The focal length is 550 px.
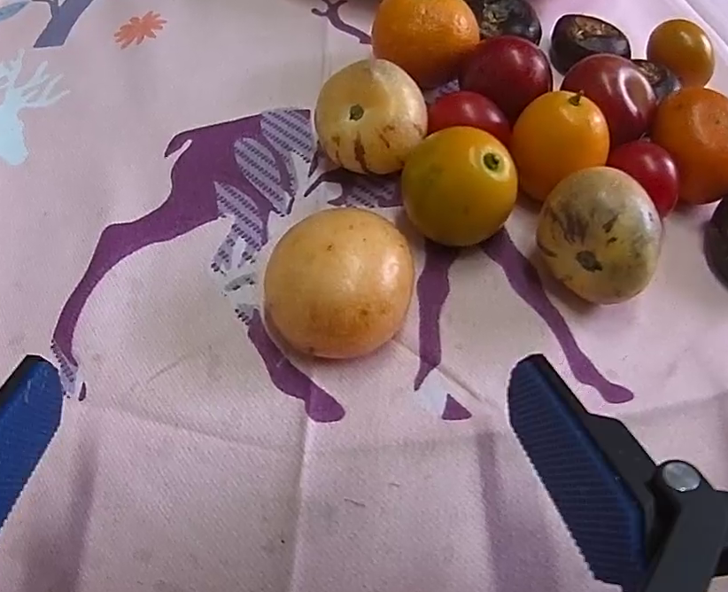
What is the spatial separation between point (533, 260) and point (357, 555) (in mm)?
108

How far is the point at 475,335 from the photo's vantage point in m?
0.162

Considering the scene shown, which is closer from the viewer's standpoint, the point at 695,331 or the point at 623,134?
the point at 695,331

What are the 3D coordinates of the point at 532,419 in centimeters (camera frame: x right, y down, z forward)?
(3.6, 2.7, 10.9)

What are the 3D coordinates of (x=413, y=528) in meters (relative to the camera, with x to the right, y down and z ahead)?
(0.014, 0.060, 0.131)

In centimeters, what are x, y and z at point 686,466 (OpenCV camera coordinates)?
(5.4, 3.0, 7.6)

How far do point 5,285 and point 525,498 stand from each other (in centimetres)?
18.1

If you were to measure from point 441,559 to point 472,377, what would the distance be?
0.053 m

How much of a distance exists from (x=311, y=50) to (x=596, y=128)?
0.474ft

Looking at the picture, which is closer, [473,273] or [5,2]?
[473,273]

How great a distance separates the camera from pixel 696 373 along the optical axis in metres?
0.152

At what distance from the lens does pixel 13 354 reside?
0.150 meters

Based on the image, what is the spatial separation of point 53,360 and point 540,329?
152mm

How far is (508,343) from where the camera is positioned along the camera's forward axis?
0.160 metres

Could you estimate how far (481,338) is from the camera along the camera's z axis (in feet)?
0.531

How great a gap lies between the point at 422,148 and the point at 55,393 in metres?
0.124

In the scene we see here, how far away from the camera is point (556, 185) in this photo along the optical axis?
0.158 m

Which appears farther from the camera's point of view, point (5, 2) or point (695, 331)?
point (5, 2)

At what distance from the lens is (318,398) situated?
0.151 meters

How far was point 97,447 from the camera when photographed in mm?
137

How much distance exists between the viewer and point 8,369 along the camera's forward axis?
0.483 ft

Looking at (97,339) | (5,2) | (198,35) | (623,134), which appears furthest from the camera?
(5,2)

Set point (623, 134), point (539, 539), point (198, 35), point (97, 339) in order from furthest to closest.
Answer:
point (198, 35) → point (623, 134) → point (97, 339) → point (539, 539)
